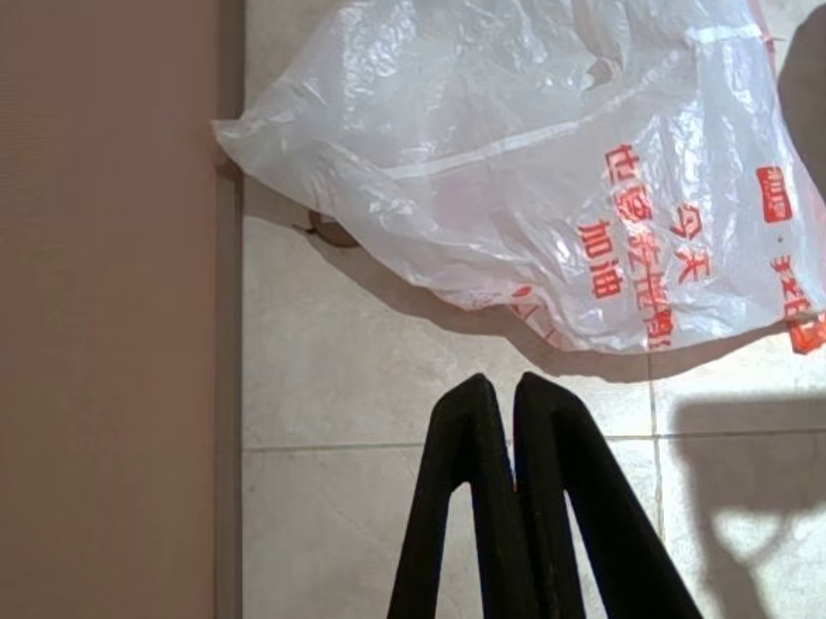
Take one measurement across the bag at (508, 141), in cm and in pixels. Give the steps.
True size ≈ 37.9 cm
Edges: (219, 141), (790, 141)
Size in the image = 790 - 219 = 571 px
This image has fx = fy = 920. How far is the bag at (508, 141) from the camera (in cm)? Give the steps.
Distance from the camera = focal length * true size / size in the image = 920 * 37.9 / 571 = 61.1 cm
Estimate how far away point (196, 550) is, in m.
0.576
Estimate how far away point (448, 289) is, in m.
0.627
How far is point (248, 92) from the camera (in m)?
0.745
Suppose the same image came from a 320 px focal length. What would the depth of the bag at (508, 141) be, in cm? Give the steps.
Distance from the camera = focal length * true size / size in the image = 320 * 37.9 / 571 = 21.2 cm
